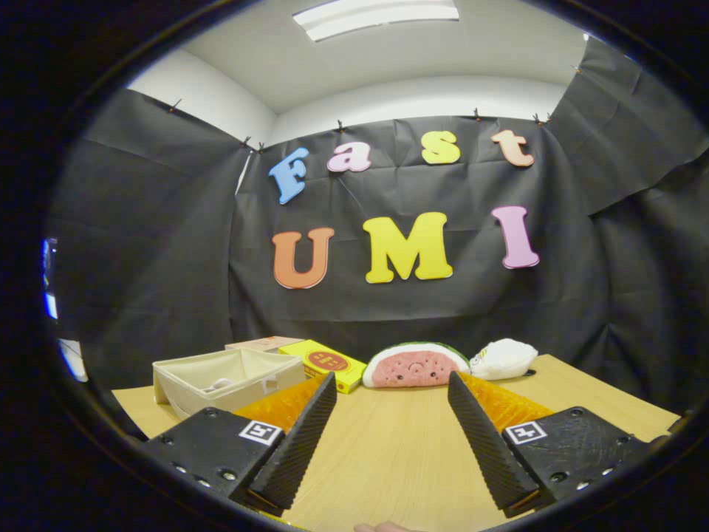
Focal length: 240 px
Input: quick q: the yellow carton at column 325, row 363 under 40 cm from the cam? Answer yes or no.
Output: No.
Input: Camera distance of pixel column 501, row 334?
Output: Roughly 75.6 cm from the viewpoint.
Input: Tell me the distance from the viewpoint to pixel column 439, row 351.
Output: Looks like 56.4 cm.
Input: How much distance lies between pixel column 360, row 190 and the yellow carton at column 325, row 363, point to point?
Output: Approximately 87.8 cm.
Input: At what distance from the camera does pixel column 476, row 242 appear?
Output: Maybe 85.5 cm.
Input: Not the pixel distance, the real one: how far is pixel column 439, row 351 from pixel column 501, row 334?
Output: I get 39.2 cm.
